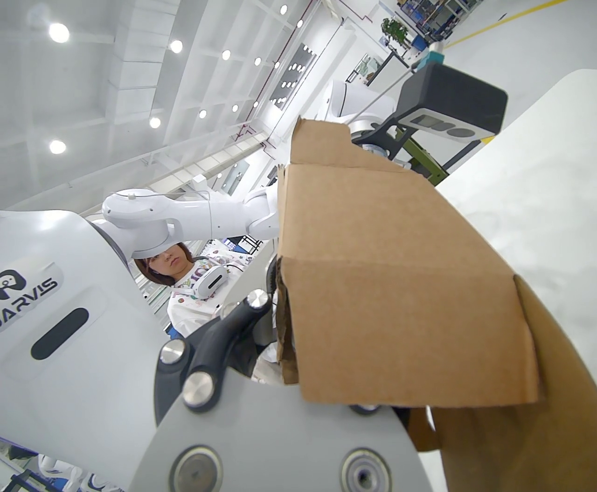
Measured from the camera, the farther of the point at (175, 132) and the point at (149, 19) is the point at (175, 132).
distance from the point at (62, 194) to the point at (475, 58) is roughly 613 centimetres
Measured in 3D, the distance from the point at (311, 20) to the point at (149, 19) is 369 centimetres.
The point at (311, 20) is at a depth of 513 centimetres.
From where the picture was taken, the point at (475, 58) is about 190 centimetres away.
